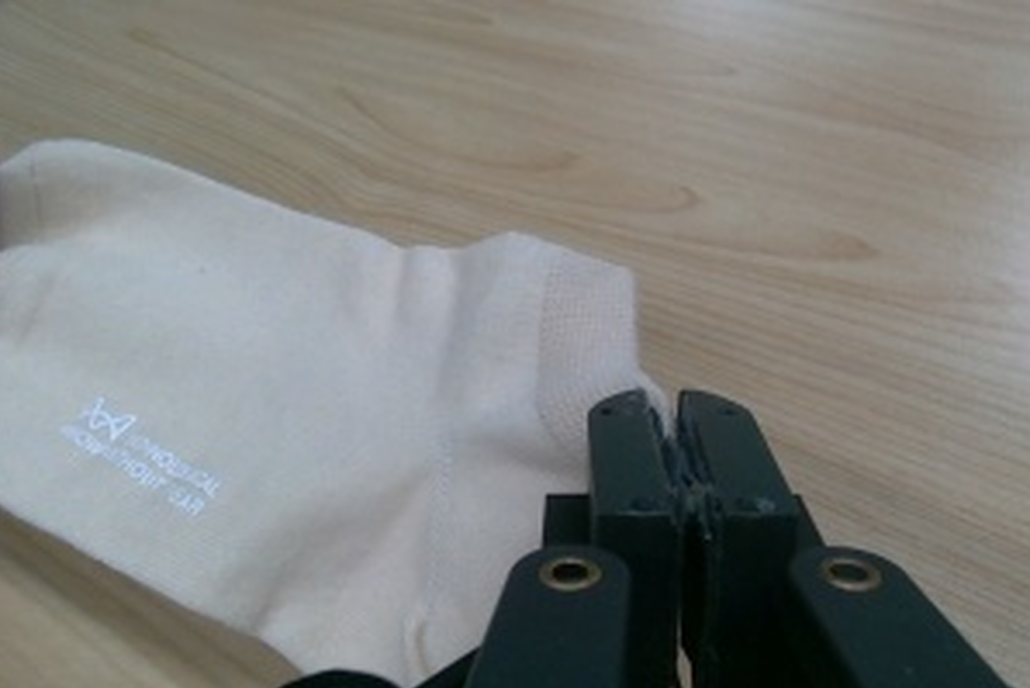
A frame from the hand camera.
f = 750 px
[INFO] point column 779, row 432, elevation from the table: 0 in
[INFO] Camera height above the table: 6 in
